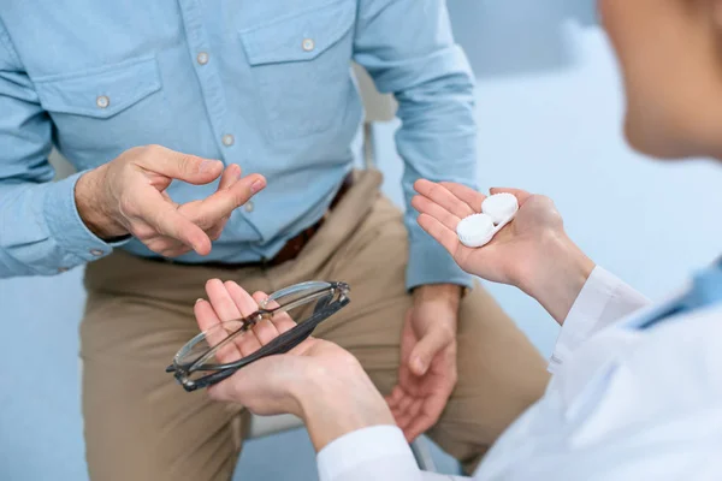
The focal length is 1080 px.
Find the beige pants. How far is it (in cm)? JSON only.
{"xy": [366, 327], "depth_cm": 106.7}
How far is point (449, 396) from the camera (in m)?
1.035
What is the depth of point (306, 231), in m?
1.116
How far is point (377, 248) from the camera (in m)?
1.123
